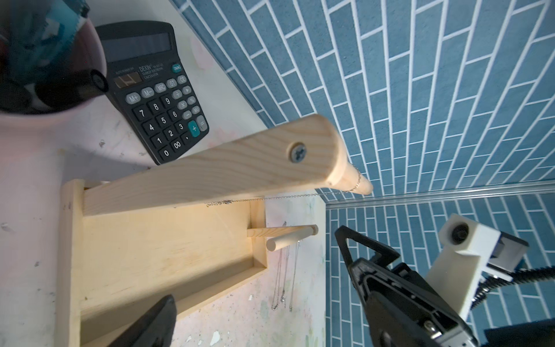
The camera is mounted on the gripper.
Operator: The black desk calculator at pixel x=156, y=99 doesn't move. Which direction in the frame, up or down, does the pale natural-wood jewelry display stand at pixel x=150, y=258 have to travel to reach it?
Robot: Up.
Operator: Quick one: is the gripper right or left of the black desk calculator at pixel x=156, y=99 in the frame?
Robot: Right.
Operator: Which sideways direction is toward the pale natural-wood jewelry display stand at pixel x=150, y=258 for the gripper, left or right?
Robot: Left.
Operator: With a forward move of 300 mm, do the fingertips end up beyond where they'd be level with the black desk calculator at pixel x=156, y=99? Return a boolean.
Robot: True
